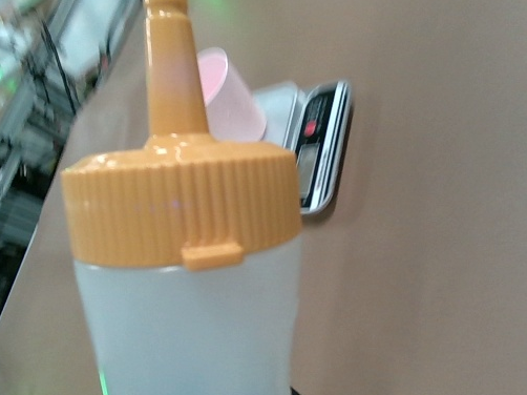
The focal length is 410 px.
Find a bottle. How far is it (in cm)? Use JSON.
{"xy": [186, 223], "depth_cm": 7.3}
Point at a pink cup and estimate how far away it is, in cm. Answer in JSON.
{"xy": [236, 119], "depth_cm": 39.5}
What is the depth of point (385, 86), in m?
0.409
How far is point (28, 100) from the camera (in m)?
1.388
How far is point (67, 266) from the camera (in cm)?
64.6
